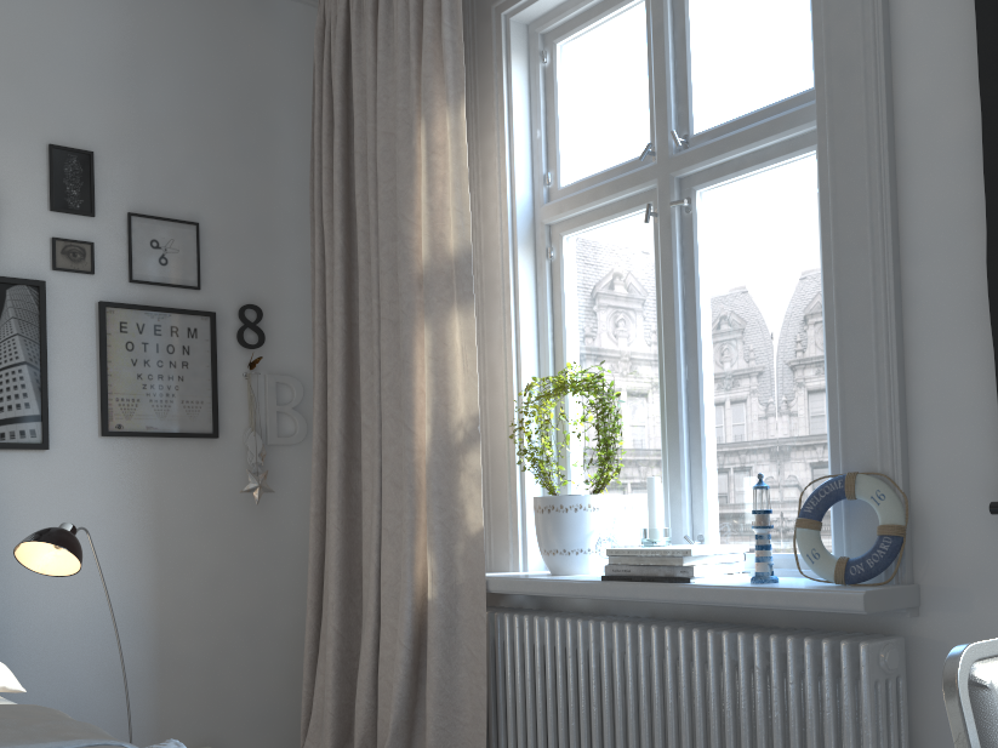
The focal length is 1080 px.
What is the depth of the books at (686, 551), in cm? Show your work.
Endpoints: (606, 550), (748, 550)
Real size ≈ 33.4 cm
Size in the image = 748 − 606 = 142 px
Depth = focal length × real size ÷ size in the image = 1080 × 33.4 ÷ 142 = 254.0 cm
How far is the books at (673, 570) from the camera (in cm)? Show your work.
Endpoints: (604, 572), (744, 570)
Real size ≈ 33.0 cm
Size in the image = √((744 − 604)² + (572 − 570)²) = 140 px
Depth = focal length × real size ÷ size in the image = 1080 × 33.0 ÷ 140 = 254.6 cm
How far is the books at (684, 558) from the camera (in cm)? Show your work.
Endpoints: (607, 559), (744, 555)
Real size ≈ 32.2 cm
Size in the image = √((744 − 607)² + (559 − 555)²) = 137 px
Depth = focal length × real size ÷ size in the image = 1080 × 32.2 ÷ 137 = 253.8 cm
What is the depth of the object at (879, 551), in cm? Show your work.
Endpoints: (795, 528), (906, 528)
Real size ≈ 22.3 cm
Size in the image = 906 − 795 = 111 px
Depth = focal length × real size ÷ size in the image = 1080 × 22.3 ÷ 111 = 217.0 cm
